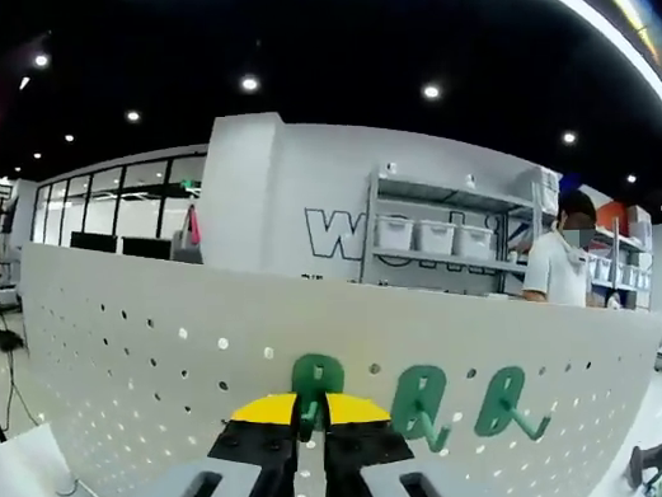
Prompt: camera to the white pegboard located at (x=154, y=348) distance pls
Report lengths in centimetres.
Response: 12.7 cm

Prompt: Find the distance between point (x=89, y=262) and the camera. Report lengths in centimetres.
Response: 13.5 cm

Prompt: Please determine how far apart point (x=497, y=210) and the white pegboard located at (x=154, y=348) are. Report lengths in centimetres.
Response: 282.3 cm

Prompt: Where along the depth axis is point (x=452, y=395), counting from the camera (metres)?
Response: 0.111 m

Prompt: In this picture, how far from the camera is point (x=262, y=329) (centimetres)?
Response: 12.1 cm

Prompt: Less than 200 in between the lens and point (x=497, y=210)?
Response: Yes

